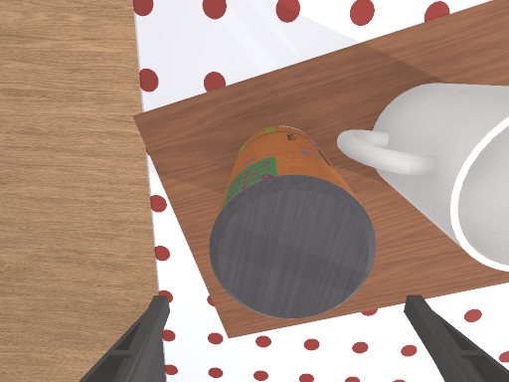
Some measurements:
Operator: Give me the depth of pixel column 453, row 257. In centimetres, please.
Robot: 25.2 cm
Operator: Give me the depth of the mug at column 451, row 151. In centimetres, please.
Robot: 12.8 cm
Operator: Give me the depth of pixel column 424, row 31. In centimetres, please.
Robot: 19.3 cm
Operator: Give me the depth of the can at column 289, row 229. In centimetres, please.
Robot: 11.1 cm
Operator: Give me the depth of pixel column 336, row 116. In centimetres, please.
Robot: 21.4 cm
Operator: Using the camera on the wrist, should the hand be nudged up or down to point right at the mug at column 451, row 151?
Robot: up
Operator: lateral/vertical alignment correction for the can at column 289, row 229
In centimetres, please.
Robot: right: 0.1 cm, up: 3.0 cm
